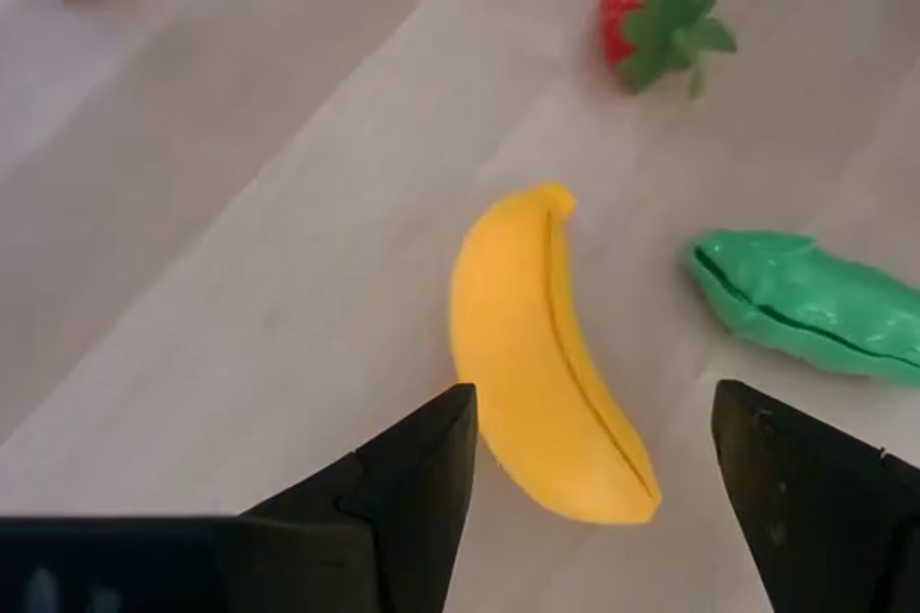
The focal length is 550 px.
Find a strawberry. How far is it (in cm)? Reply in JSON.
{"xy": [663, 33], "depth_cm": 15.3}
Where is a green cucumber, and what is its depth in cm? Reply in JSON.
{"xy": [833, 307], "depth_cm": 14.8}
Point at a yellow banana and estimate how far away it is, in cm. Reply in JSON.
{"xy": [544, 365], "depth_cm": 12.8}
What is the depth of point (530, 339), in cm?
12.9
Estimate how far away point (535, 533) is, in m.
0.15
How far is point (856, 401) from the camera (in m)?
0.17
